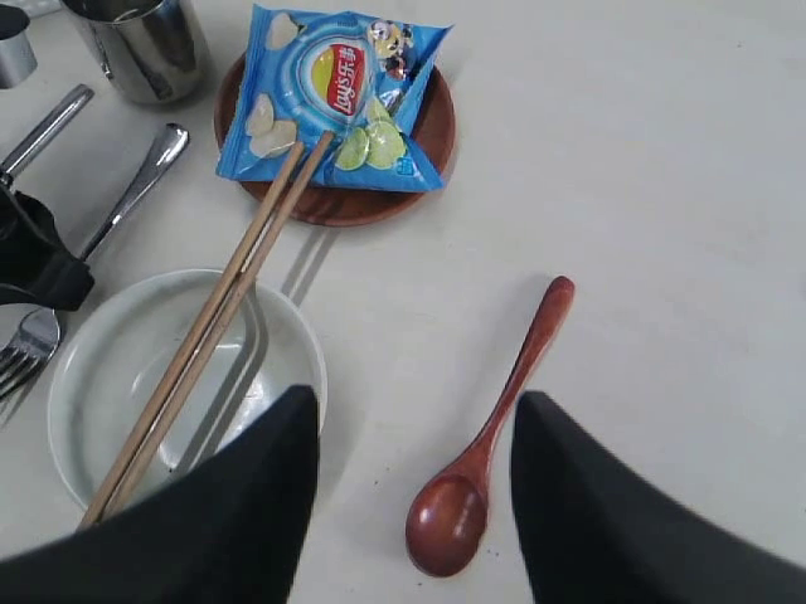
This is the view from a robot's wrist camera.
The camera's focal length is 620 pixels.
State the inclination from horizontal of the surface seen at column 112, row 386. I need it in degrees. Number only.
63
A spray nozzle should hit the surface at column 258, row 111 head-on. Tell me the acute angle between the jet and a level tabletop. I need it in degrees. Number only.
68
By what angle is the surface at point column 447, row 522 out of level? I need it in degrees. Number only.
10
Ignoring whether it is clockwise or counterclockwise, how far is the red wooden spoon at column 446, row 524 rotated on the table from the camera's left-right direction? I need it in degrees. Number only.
62
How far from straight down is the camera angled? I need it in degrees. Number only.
17
